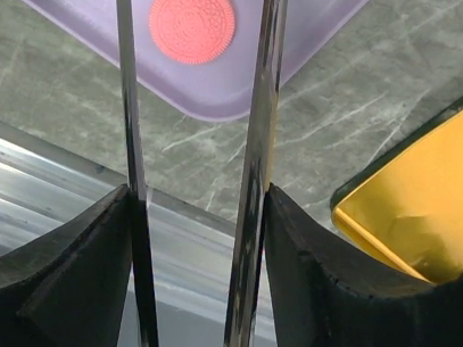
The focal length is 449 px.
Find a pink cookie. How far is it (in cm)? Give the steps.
Location: (192, 20)
Edges: (148, 21), (234, 21)
Size in pixels = 234 − 148 = 86 px
Real size ≈ 4.5 cm
Depth = focal length × real size ÷ size in pixels = 449 × 4.5 ÷ 86 = 23.5 cm
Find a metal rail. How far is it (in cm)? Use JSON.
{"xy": [14, 209], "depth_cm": 30.8}
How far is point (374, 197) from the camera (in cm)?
30.8
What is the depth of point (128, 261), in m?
0.136
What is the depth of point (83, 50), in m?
0.248
